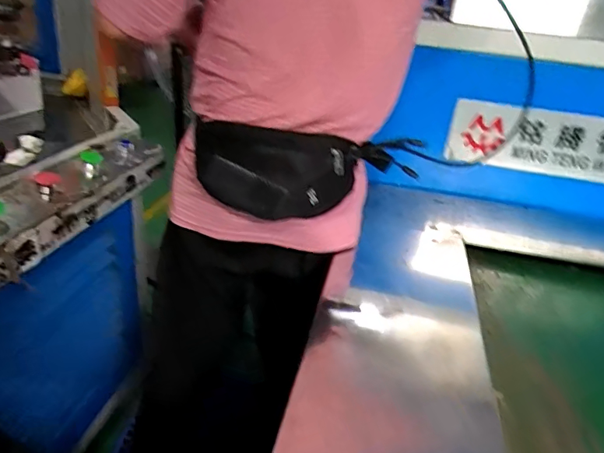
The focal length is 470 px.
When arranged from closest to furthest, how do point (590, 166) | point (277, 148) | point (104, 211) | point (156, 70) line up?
point (277, 148)
point (104, 211)
point (590, 166)
point (156, 70)

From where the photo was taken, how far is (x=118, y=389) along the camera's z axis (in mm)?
1105

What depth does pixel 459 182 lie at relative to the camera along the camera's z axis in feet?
3.54

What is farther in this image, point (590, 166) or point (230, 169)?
point (590, 166)

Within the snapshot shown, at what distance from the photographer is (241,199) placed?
2.463 ft

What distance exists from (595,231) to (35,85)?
122.0cm

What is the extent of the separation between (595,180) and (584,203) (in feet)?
0.20

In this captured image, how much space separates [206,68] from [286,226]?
270 mm

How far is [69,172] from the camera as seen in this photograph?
0.85 m

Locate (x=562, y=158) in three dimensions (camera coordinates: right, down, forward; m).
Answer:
(0.558, -0.146, 1.004)

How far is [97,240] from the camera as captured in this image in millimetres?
1001

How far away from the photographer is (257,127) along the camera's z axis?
27.56 inches

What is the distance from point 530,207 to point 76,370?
110.3 centimetres

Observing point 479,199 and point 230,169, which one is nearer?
point 230,169

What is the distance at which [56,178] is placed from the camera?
0.75 m

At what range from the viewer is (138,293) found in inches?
42.86

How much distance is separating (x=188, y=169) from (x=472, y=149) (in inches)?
24.74

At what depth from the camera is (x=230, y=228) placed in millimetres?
765

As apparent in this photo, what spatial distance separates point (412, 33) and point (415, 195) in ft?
1.49

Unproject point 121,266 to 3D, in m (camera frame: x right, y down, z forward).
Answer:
(-0.405, 0.090, 1.050)

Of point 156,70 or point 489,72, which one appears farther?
point 156,70

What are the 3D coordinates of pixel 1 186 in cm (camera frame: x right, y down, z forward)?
(-45.9, -6.1, 71.7)

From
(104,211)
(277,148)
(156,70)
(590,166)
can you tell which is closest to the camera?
(277,148)
